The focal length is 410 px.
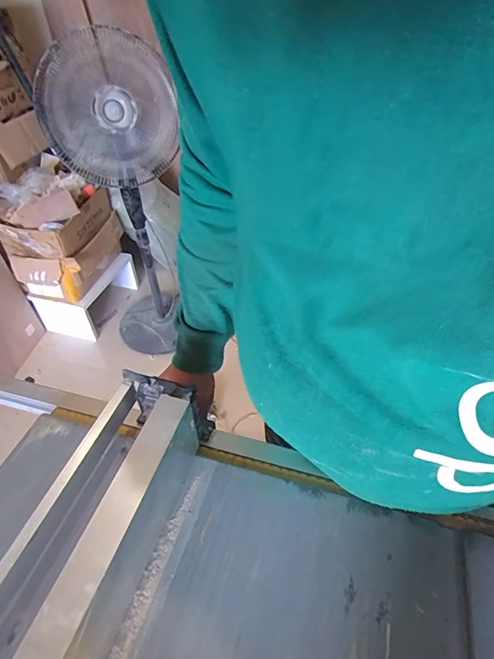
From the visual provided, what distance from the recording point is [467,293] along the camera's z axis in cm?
18.4

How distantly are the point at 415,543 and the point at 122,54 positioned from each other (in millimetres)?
1295

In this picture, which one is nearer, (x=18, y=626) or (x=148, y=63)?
(x=18, y=626)

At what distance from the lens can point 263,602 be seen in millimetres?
332

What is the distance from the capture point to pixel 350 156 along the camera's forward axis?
198 mm

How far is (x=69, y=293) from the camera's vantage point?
1609mm

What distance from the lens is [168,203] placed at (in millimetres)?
1899

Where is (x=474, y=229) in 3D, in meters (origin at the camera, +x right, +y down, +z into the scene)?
(0.100, -0.044, 0.181)

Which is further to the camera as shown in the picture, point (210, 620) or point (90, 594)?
point (210, 620)

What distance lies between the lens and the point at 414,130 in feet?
0.579

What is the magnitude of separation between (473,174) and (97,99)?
1.223 meters

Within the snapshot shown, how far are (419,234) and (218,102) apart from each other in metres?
0.140

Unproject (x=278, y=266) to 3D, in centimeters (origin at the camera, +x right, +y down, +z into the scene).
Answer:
(2.0, -3.9, 25.5)

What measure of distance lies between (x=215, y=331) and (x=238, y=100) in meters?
0.294

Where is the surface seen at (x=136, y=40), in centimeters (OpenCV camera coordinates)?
(-30.2, -79.2, 112.4)

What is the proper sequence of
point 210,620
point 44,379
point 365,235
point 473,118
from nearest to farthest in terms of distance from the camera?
1. point 473,118
2. point 365,235
3. point 210,620
4. point 44,379

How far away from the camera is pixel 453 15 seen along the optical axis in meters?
0.149

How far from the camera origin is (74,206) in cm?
150.2

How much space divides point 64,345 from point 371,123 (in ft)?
5.937

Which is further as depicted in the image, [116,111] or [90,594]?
[116,111]

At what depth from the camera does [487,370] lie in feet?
0.594

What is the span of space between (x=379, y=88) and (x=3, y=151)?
5.550ft

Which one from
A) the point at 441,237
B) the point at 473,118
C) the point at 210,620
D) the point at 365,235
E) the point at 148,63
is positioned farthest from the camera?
the point at 148,63
